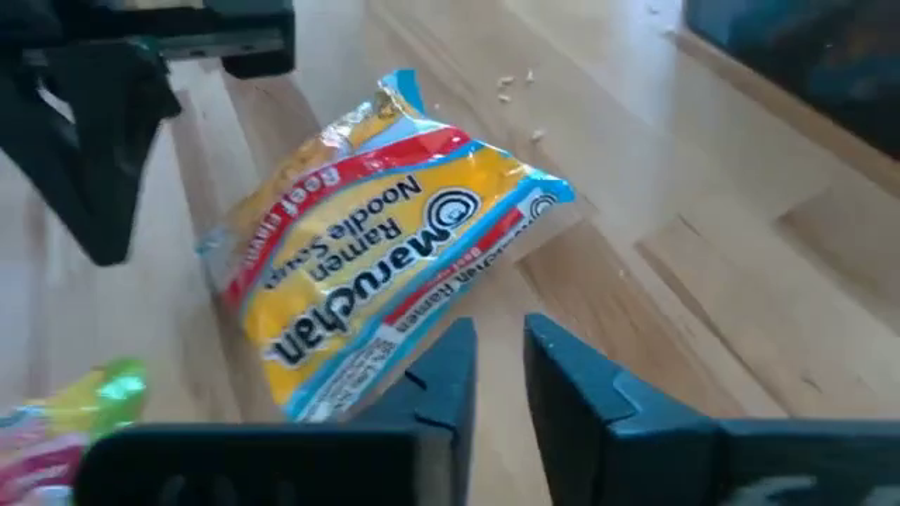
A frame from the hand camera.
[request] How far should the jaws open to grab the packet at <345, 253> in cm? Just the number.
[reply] 11.4
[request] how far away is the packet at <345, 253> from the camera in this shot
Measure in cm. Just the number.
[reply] 17.0
